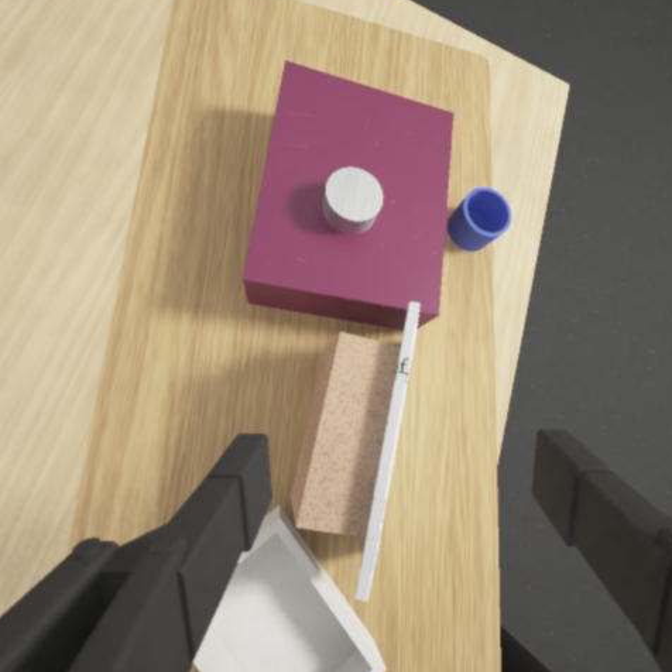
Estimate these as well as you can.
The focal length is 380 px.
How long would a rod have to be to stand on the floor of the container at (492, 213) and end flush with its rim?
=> around 1 inch
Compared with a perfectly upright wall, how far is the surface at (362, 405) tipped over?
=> around 90 degrees
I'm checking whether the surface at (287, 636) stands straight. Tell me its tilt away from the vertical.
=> around 90 degrees
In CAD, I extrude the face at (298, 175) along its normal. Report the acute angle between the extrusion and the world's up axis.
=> around 0 degrees
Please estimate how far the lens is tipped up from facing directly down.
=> around 14 degrees
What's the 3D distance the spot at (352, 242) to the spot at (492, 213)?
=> around 6 inches
